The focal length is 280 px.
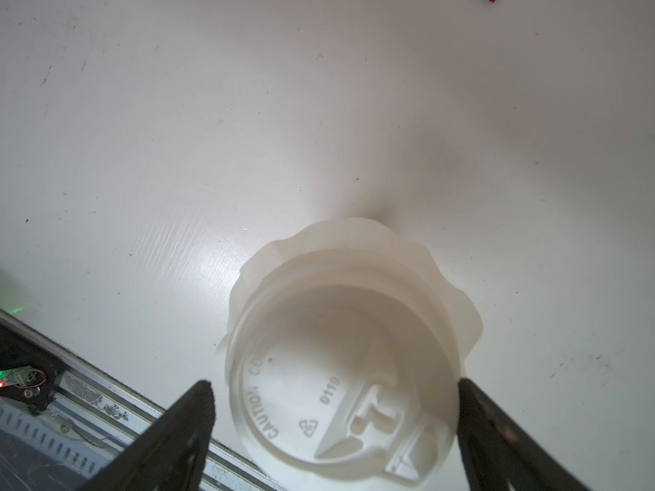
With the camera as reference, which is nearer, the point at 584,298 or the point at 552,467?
the point at 552,467

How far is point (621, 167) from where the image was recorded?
0.26m

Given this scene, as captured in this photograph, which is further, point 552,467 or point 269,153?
point 269,153

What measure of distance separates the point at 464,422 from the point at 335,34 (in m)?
0.28

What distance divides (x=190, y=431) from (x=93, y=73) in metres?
0.32

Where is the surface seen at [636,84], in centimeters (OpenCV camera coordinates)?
(27.5, -13.4, 24.4)

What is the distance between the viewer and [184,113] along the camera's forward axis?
0.26 meters

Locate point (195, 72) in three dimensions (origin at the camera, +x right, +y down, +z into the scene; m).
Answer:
(-0.122, -0.150, 0.252)

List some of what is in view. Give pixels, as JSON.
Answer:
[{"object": "stiff white lid", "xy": [337, 383]}, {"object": "leak-proof paper", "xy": [353, 238]}]

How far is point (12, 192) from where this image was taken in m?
0.28

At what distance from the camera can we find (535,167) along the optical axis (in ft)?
0.84

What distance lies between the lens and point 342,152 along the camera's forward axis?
0.26 metres

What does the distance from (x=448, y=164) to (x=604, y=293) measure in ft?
0.65

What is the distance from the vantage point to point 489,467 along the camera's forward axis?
3.10 inches

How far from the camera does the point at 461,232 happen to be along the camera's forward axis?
0.883ft

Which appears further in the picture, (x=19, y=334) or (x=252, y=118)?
(x=19, y=334)

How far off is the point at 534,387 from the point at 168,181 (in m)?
0.42

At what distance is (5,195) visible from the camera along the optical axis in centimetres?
27.6
